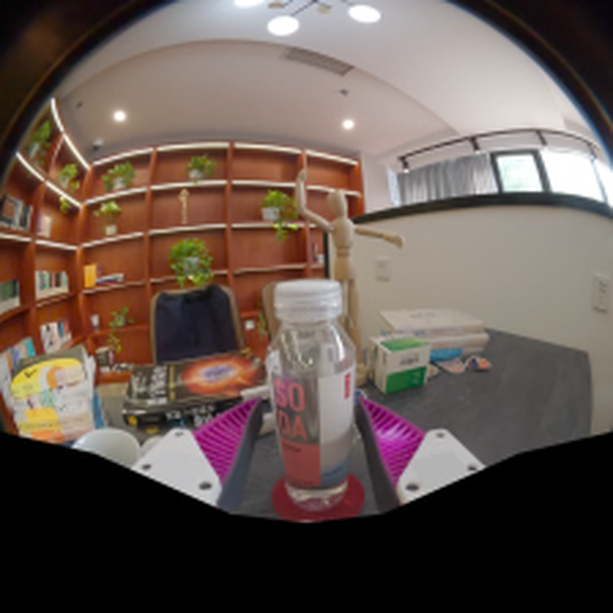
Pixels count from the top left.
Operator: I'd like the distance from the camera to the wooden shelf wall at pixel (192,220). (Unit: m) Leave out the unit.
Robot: 2.0
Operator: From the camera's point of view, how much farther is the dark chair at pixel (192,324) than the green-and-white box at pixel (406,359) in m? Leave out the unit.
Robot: 0.5
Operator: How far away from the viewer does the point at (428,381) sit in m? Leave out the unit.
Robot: 0.4
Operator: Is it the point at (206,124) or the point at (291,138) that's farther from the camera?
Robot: point at (291,138)
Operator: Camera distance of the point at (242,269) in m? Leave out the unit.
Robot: 2.2
